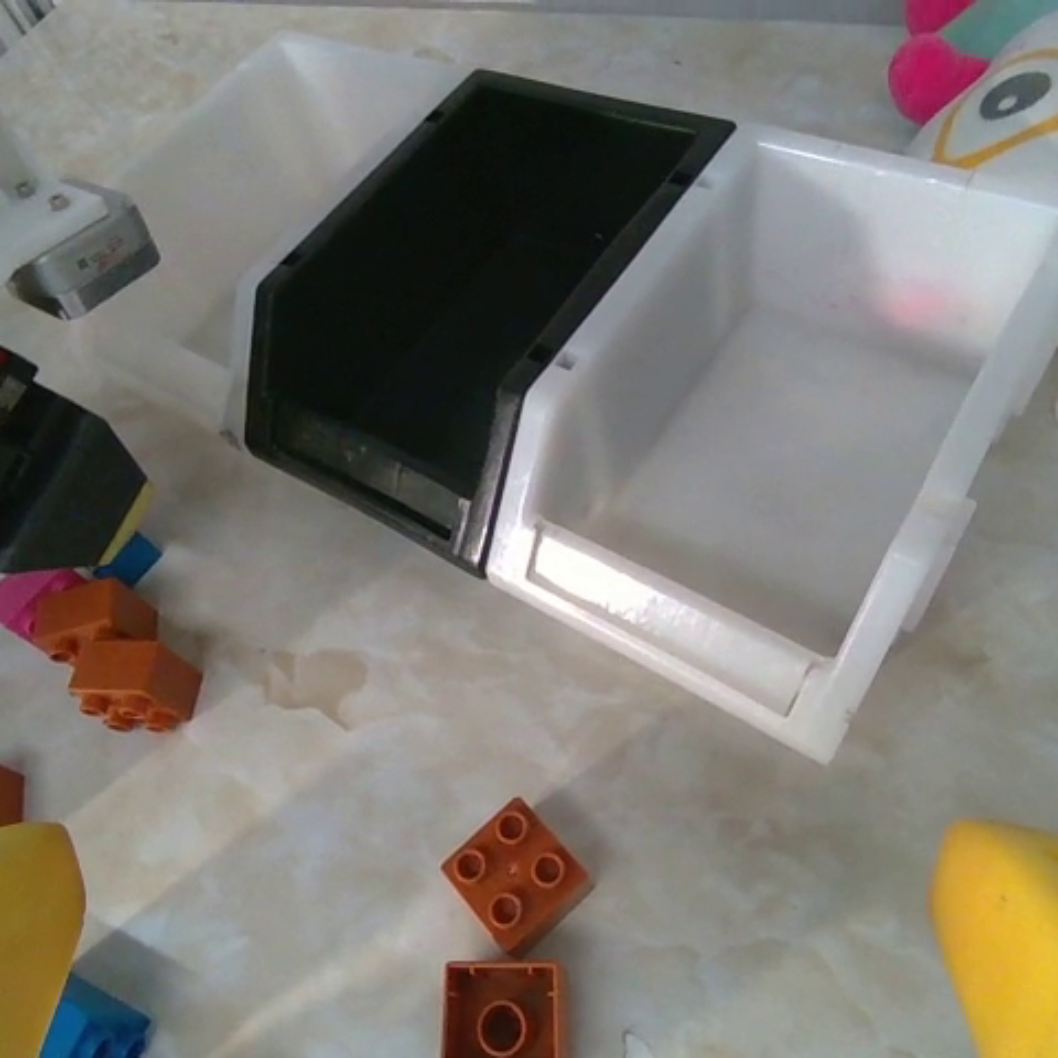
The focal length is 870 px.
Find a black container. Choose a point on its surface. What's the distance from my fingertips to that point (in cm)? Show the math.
Where the fingertips would meet: at (508, 865), depth: about 9.3 cm
Black container: at (459, 265), depth: about 39.3 cm
Ahead = object depth - fingertip depth = 39.3 - 9.3 = 30.0 cm
Right of the fingertips: about -2.0 cm
Down from the fingertips: about -15.9 cm
Total distance = sqrt(ahead^2 + right^2 + down^2) = sqrt(30.0^2 + (-2.0)^2 + (-15.9)^2) = 34.0 cm
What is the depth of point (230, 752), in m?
0.309
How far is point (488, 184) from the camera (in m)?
0.387
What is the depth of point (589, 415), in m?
0.285
